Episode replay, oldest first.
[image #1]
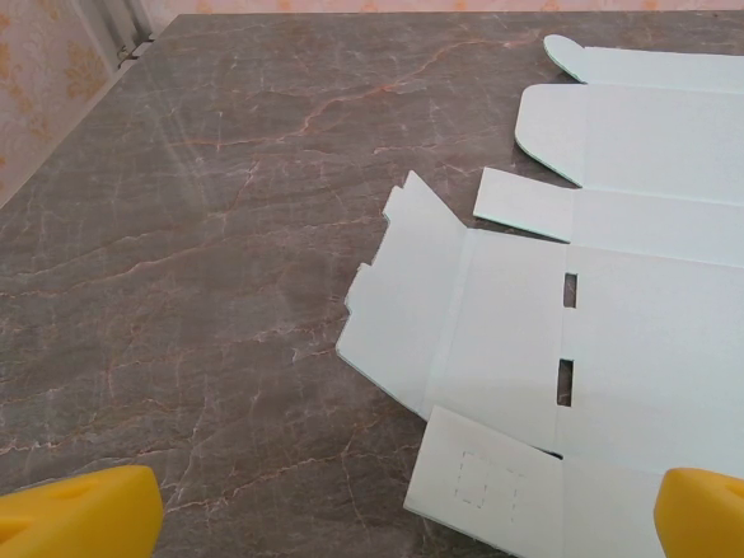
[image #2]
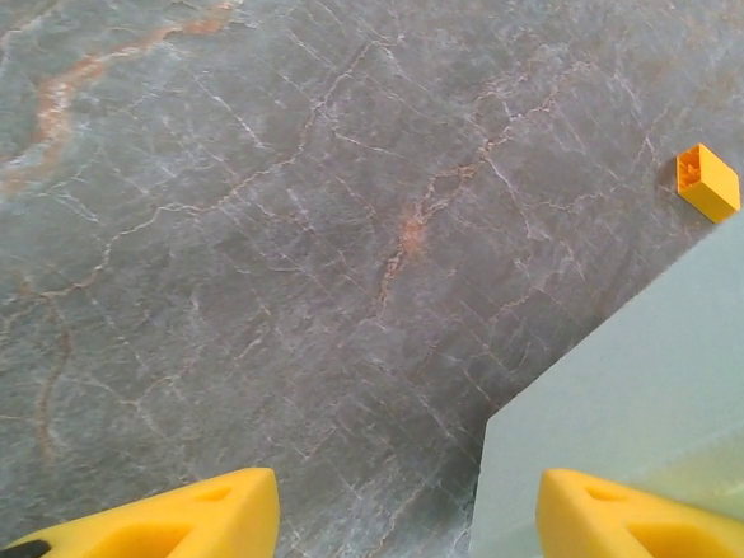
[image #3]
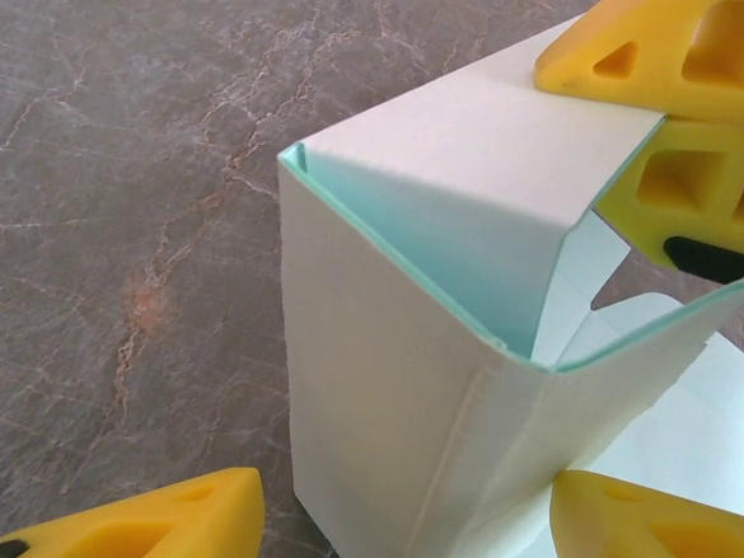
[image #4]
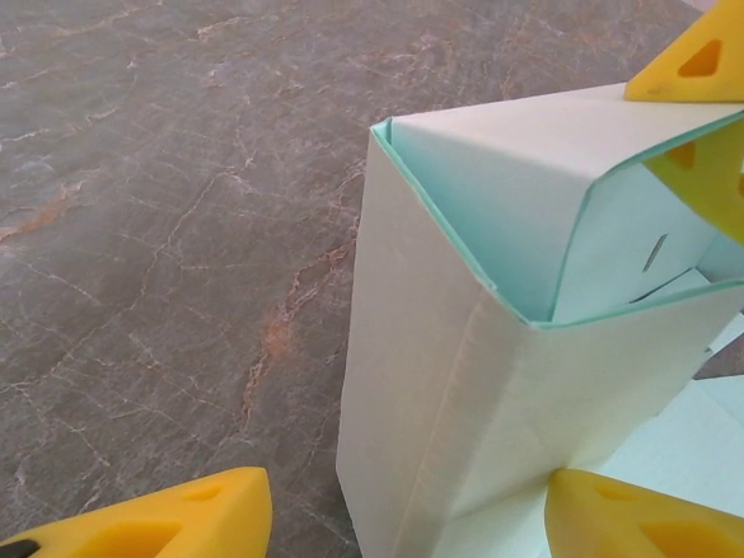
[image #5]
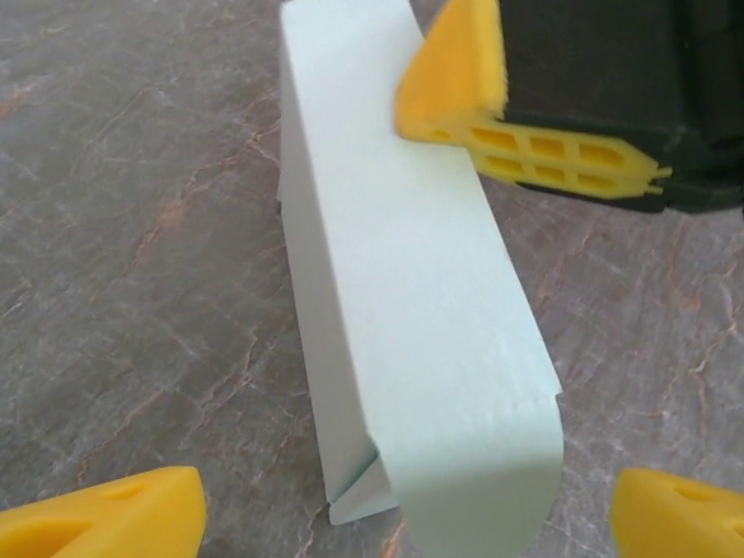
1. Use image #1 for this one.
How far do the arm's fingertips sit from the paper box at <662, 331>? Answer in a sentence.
It's 0.143 m.
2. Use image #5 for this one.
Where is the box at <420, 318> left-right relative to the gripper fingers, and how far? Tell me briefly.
Estimate: 0.003 m to the right.
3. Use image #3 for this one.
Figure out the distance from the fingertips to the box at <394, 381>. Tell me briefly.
0.037 m.
